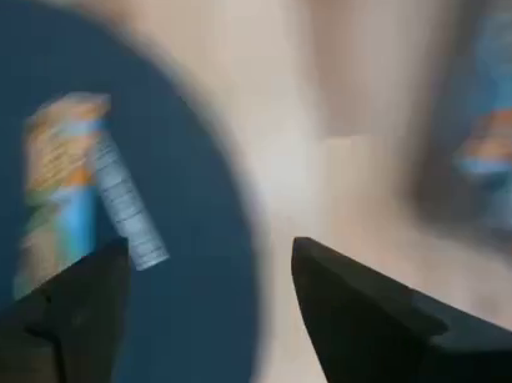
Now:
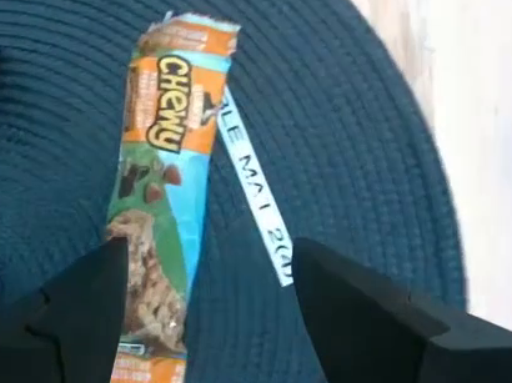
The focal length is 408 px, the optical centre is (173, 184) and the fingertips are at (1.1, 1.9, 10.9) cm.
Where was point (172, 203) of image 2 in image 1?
[60, 224]
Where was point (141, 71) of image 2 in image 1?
[37, 137]
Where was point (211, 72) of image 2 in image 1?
[85, 131]
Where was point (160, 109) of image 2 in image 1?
[50, 161]
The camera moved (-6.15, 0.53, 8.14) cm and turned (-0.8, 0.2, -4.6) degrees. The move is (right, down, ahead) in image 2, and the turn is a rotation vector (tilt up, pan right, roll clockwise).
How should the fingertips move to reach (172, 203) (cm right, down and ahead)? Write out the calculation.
Match in image 1: (60, 224)
Lens distortion: small
Without the rotation = (60, 224) rotated by (0.8, -0.2, 4.6) degrees = (56, 209)
Shift in x = 56 - 172 = -116 px
Pixels from centre = 56 - 173 = -117 px
Depth = (focal length · move right - pixels from centre · move ahead) / shift = (408 · (-6.15) - (-117) · 8.14) / (-116) = (-2509.2 - (-952.38)) / (-116) = -1556.82 / (-116) = 13.4 cm
Right of the camera = (x - centre x) · depth / focal length = (172 - 173) · 13.4 / 408 = 0.0 cm
Down from the camera = (y - centre y) · depth / focal length = (203 - 184) · 13.4 / 408 = 0.6 cm
From the fingertips = (right, down, depth) - fingertips = (0.0, 0.6, 13.4) - (1.1, 1.9, 10.9) = (-1.1, -1.3, 2.5) cm
Between the fingers? no
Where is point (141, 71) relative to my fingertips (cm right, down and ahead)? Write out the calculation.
Match in image 1: (37, 137)
Lens distortion: small
Without the rotation = (37, 137) rotated by (0.8, -0.2, 4.6) degrees = (40, 120)
Shift in x = 40 - 141 = -101 px
Pixels from centre = 40 - 173 = -133 px
Depth = (focal length · move right - pixels from centre · move ahead) / shift = (408 · (-6.15) - (-133) · 8.14) / (-101) = (-2509.2 - (-1082.62)) / (-101) = -1426.58 / (-101) = 14.1 cm
Right of the camera = (x - centre x) · depth / focal length = (141 - 173) · 14.1 / 408 = -1.1 cm
Down from the camera = (y - centre y) · depth / focal length = (71 - 184) · 14.1 / 408 = -3.9 cm
From the fingertips = (right, down, depth) - fingertips = (-1.1, -3.9, 14.1) - (1.1, 1.9, 10.9) = (-2.2, -5.8, 3.2) cm
Between the fingers? no
